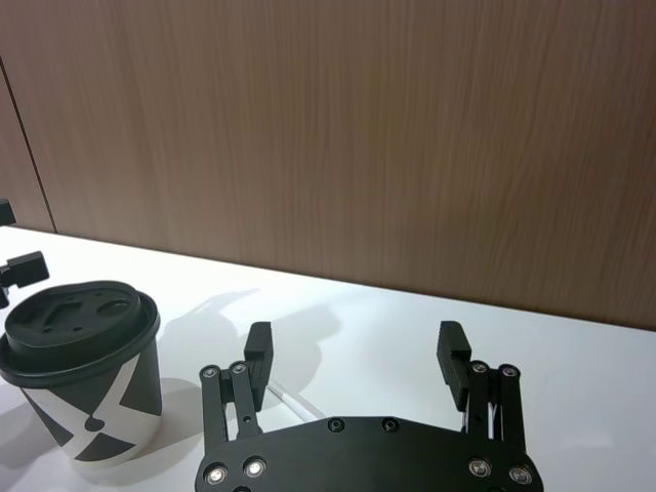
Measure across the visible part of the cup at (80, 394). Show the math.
Actual size: about 11.7 cm
Edge pixels: (79, 283), (82, 464)
Size in pixels = sqrt((82 - 79)^2 + (464 - 283)^2) = 181 px
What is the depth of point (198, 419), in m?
0.303
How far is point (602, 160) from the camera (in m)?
0.340
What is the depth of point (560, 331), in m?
0.391
